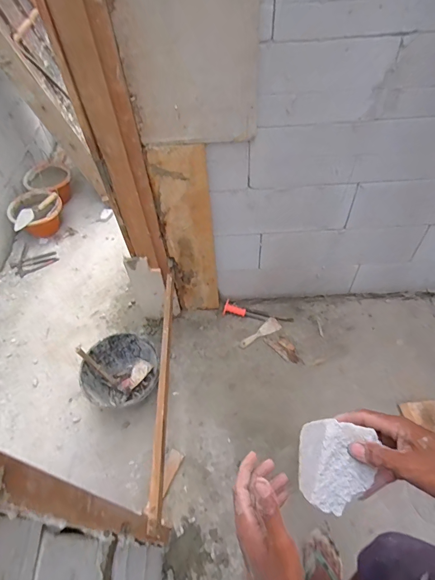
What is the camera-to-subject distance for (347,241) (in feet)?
4.482

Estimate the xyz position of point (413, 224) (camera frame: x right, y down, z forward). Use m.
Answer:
(0.713, -0.238, 1.306)

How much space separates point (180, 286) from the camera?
148.1 centimetres

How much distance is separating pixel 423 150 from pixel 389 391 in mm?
859

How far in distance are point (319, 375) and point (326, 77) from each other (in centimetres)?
103.6

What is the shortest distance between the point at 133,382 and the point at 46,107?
129.9cm

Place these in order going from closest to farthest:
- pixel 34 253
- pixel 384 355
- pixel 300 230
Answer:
pixel 300 230
pixel 384 355
pixel 34 253

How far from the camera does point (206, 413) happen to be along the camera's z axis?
1368mm

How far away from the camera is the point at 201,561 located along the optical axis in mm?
1093

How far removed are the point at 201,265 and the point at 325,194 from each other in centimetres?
50.8

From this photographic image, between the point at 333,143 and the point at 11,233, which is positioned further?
the point at 11,233

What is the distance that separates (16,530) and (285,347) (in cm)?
123.3

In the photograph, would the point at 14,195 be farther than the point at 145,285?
Yes

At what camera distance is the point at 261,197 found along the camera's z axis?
3.839 ft

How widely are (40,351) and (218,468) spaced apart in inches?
34.74

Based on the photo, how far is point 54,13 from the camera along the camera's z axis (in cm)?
71.4

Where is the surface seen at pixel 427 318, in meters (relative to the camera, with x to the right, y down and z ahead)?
(0.926, 0.124, 1.577)

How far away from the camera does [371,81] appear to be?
0.889 m

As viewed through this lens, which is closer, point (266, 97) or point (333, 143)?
point (266, 97)

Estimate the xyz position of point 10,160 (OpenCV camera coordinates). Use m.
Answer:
(-1.102, -0.688, 1.904)

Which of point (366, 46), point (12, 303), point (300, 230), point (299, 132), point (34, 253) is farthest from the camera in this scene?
point (34, 253)

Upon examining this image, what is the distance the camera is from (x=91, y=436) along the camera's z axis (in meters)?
1.296

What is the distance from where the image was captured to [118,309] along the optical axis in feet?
5.431
